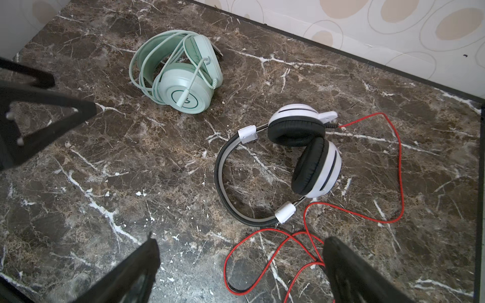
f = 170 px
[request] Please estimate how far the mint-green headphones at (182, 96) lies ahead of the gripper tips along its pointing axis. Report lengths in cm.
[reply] Approx. 21.0 centimetres.
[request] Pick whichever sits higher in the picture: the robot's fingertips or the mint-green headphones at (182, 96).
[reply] The mint-green headphones at (182, 96) is higher in the picture.
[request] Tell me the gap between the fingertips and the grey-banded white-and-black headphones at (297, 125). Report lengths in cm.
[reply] Something like 21.5 centimetres.
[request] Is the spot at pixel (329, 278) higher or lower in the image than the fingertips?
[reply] The spot at pixel (329, 278) is lower in the image.
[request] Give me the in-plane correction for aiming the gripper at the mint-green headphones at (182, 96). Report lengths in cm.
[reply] I'd say 8.9 centimetres left and 3.7 centimetres up.
